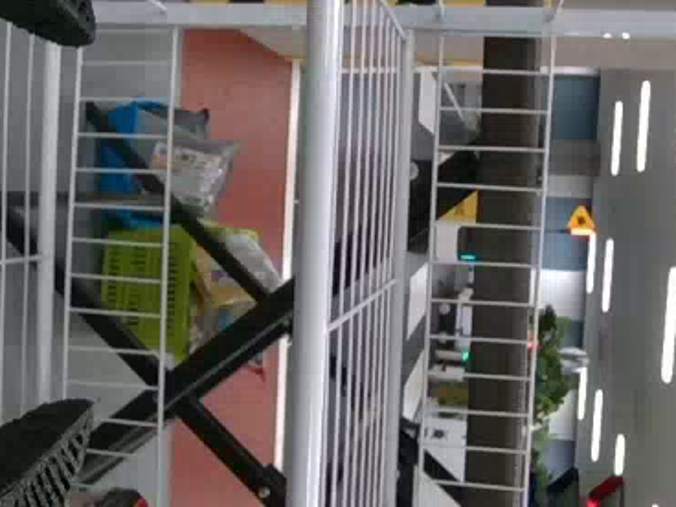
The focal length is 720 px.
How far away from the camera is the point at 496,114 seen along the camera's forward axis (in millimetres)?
486

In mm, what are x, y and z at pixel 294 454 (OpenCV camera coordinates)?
(-15, 73, 266)

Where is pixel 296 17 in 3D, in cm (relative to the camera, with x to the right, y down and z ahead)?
(-2.8, -16.4, 49.7)

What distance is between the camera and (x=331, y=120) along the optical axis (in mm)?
255

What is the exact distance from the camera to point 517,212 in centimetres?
48.5

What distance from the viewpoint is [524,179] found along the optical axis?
1.575ft

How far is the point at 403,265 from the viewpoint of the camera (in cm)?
48.5

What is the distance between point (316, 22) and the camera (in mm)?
249

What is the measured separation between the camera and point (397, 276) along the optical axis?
1.579 feet

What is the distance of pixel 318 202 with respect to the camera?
25.7 centimetres

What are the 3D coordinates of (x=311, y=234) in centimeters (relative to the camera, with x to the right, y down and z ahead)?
(-0.9, -0.7, 25.9)

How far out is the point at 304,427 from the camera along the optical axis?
26.3 centimetres
